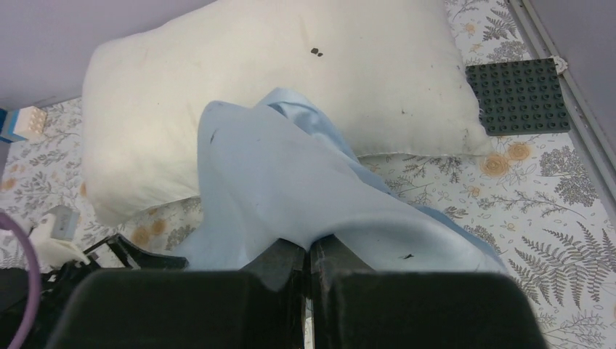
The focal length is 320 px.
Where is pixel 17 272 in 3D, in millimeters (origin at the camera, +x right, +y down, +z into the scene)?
(-270, 87, 286)

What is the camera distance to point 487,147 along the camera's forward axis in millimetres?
415

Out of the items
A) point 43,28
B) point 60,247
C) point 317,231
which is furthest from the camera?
point 43,28

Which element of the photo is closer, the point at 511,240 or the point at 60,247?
the point at 60,247

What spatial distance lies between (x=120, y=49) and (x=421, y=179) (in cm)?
51.1

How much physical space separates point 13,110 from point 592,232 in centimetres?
118.5

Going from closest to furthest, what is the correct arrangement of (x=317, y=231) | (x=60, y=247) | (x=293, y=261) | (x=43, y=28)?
(x=293, y=261), (x=317, y=231), (x=60, y=247), (x=43, y=28)

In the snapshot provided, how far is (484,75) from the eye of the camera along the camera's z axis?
1.668ft

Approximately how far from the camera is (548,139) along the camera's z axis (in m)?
0.46

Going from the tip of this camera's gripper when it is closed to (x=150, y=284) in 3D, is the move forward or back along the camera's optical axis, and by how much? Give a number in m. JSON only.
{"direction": "back", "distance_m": 0.116}

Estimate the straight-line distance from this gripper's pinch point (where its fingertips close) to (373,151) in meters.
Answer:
0.31

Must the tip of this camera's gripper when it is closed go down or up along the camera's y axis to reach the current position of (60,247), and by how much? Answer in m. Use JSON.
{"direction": "down", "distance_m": 0.059}

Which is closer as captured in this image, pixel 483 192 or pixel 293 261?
pixel 293 261

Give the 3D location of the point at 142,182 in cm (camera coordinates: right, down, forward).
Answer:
(-24.5, 0.6, 45.3)

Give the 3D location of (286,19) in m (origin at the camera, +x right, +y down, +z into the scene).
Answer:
(-0.033, -0.211, 0.416)

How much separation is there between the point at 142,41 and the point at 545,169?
0.63 metres

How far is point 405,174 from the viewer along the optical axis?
0.49 meters

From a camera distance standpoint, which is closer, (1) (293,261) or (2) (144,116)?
(1) (293,261)

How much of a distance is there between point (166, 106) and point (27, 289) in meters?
0.25

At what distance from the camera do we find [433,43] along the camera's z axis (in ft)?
1.32

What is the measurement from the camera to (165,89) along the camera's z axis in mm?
430

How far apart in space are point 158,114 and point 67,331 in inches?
17.72

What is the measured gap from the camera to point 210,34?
43.7 centimetres

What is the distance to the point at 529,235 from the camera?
1.396ft

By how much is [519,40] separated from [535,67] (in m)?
0.07

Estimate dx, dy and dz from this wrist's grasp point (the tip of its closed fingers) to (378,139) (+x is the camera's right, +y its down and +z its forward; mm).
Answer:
(91, -69, 273)

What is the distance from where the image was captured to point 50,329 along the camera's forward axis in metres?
0.31
